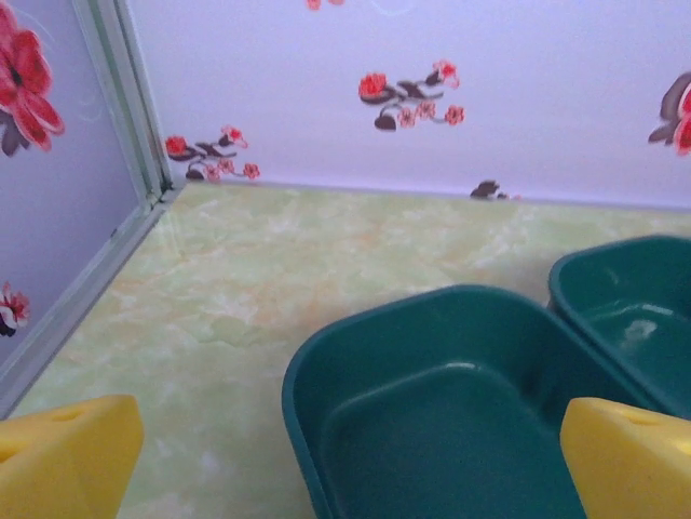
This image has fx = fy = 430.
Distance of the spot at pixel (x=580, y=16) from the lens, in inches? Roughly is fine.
Approx. 15 in
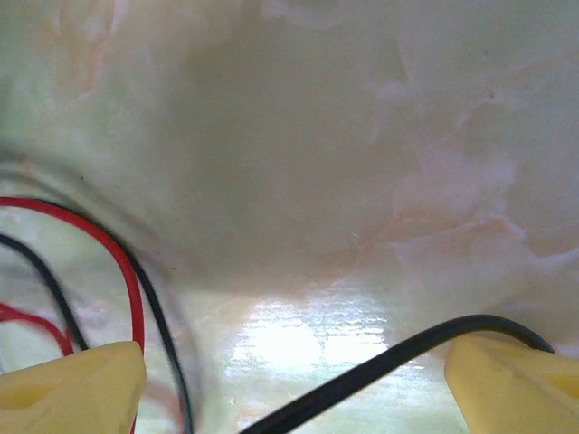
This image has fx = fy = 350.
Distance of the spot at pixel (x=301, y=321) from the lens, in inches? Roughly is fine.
Approx. 4 in
